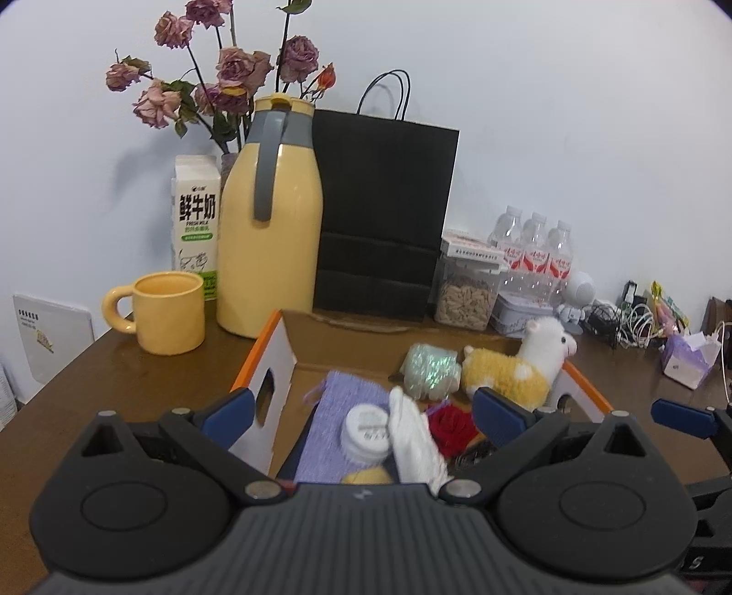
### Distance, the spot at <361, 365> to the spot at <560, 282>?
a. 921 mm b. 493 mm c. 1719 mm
b

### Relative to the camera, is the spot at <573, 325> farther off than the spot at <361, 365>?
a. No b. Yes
b

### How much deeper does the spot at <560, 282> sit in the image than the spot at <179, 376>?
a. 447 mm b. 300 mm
b

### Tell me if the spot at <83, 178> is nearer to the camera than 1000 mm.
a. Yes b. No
a

